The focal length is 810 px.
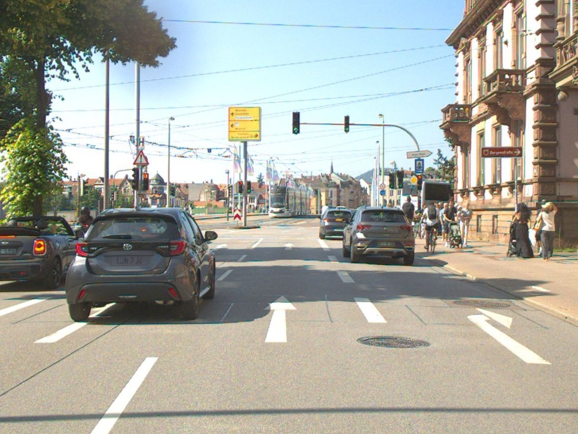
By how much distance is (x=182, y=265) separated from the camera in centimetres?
1026

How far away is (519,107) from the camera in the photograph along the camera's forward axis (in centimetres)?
3052

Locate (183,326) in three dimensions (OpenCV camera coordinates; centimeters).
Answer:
(-133, 130, 1024)

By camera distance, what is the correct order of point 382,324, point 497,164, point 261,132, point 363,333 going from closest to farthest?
point 363,333, point 382,324, point 497,164, point 261,132

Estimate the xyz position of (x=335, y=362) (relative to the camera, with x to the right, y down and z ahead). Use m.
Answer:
(0.45, 1.34, 7.87)

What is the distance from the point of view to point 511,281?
16.9 meters

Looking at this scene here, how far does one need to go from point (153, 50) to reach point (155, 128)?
46.2 feet

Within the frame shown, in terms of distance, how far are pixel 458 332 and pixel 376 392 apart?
3.73 m

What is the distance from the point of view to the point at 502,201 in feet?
111

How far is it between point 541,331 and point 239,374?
4726 mm

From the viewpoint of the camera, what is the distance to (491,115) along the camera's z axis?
3573 cm

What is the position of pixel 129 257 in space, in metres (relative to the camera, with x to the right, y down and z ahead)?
(-2.02, 0.48, 10.29)

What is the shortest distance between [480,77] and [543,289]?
24.8 m

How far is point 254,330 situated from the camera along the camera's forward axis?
9.78m

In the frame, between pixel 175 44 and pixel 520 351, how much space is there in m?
20.5

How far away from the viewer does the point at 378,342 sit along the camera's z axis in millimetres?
9111

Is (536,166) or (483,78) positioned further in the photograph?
(483,78)

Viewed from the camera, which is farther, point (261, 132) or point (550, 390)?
point (261, 132)

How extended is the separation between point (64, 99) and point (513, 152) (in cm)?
1582

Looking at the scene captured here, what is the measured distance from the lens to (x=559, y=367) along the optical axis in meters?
7.97

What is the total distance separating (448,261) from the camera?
76.1 feet

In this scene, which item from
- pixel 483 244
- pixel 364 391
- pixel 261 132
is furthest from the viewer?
pixel 261 132

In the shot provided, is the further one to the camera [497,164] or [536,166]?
[497,164]
